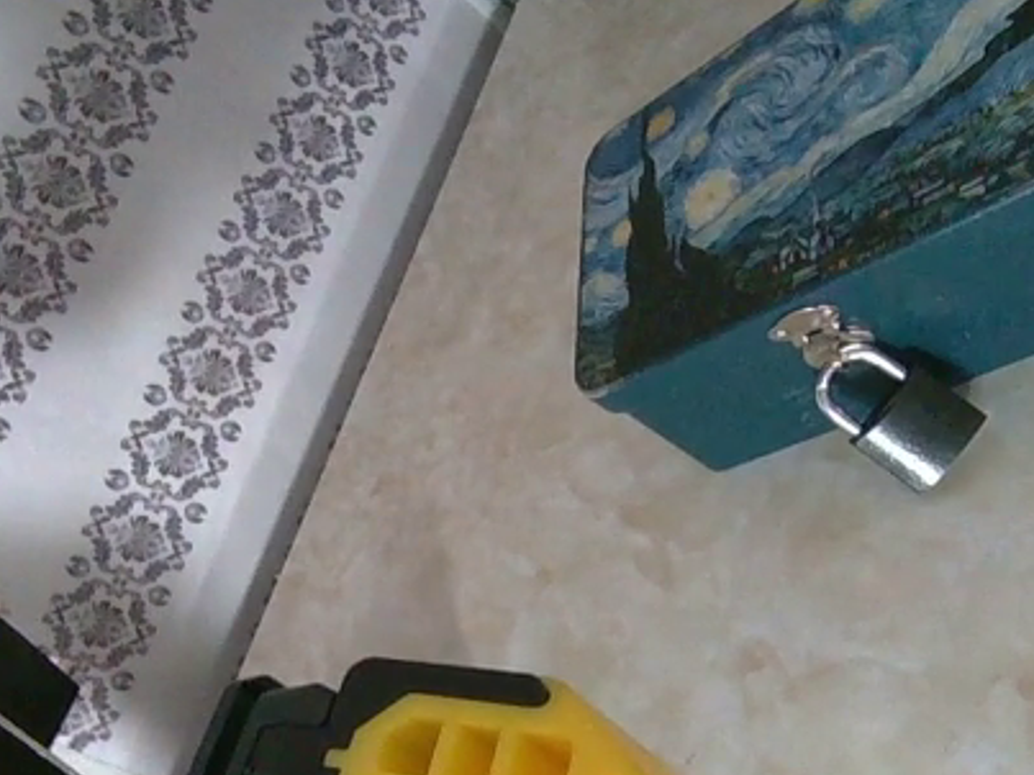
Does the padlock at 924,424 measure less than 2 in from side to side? yes
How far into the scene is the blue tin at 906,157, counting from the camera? 11.3 in
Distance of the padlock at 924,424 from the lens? 12.4 in
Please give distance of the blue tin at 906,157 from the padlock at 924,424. 3.2 in
